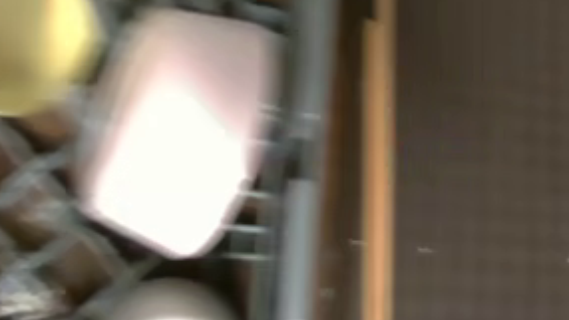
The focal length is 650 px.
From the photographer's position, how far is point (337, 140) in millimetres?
405

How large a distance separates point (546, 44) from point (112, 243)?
30.9cm

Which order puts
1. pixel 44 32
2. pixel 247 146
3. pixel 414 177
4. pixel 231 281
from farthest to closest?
pixel 414 177
pixel 231 281
pixel 44 32
pixel 247 146

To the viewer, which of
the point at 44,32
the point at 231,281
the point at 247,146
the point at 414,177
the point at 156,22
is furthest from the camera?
the point at 414,177

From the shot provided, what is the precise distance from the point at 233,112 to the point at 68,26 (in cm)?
13.1

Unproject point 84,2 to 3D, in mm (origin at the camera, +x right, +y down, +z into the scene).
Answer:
(-103, -82, 361)

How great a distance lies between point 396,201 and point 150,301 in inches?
6.42

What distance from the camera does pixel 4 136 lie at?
0.375 metres

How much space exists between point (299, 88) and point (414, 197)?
13.2 centimetres

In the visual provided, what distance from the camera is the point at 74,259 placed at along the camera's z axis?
375 mm

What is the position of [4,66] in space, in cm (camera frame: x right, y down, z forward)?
(-12.4, -4.2, 31.5)

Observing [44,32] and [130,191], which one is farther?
[44,32]

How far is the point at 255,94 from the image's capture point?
0.895ft

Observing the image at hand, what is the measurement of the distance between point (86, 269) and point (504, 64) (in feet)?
0.952

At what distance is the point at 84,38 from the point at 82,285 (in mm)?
132

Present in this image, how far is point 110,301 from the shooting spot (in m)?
0.362

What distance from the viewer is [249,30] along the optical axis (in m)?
0.293

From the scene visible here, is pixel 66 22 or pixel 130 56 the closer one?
pixel 130 56

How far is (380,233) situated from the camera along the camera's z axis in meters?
0.395

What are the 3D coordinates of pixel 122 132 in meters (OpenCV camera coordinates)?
(-0.065, -0.011, 0.280)

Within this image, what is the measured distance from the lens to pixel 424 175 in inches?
15.97

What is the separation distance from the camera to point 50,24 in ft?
1.134

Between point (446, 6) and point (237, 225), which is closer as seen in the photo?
point (237, 225)
